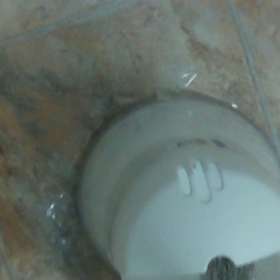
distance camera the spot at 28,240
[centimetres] 48.6 centimeters
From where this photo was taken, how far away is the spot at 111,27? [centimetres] 47.6 centimeters
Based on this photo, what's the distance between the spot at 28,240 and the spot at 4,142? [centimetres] 6.0 centimeters
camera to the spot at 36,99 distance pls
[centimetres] 47.8 centimeters
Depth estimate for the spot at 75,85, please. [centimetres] 47.9 centimeters
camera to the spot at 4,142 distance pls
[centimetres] 48.0 centimeters
